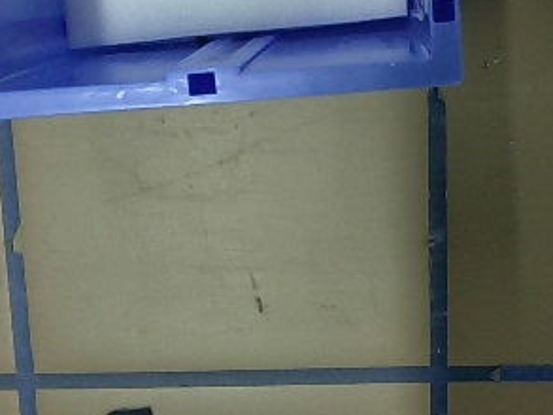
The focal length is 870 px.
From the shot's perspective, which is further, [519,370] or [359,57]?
[519,370]

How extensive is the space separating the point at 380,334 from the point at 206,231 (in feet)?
0.381

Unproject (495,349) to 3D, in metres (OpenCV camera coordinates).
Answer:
(0.126, 0.082, 0.505)

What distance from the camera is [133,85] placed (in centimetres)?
34.4

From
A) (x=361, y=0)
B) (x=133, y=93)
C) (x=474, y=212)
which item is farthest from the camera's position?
(x=474, y=212)

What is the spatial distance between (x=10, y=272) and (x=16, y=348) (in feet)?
0.152

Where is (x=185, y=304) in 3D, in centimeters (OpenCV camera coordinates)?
(-5.1, 5.5, 51.8)

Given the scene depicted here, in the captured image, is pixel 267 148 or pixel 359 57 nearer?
pixel 359 57

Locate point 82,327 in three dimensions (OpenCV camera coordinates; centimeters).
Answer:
(-11.2, 6.8, 52.9)

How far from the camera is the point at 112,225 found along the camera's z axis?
0.509m

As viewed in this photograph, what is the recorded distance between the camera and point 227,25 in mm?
431

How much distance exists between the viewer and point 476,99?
46.5 cm

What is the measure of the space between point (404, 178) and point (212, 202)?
0.358 ft

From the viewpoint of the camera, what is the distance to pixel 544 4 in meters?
0.447

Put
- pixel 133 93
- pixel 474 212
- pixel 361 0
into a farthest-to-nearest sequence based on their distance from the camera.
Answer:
1. pixel 474 212
2. pixel 361 0
3. pixel 133 93

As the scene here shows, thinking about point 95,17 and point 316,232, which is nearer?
point 95,17

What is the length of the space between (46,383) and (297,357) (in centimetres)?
15.0

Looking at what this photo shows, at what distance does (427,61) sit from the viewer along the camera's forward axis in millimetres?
330

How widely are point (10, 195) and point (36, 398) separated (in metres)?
0.125

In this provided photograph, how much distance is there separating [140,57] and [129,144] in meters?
0.074

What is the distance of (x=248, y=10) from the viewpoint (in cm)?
42.8

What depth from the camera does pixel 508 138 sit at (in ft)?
1.540

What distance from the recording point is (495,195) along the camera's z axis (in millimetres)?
479
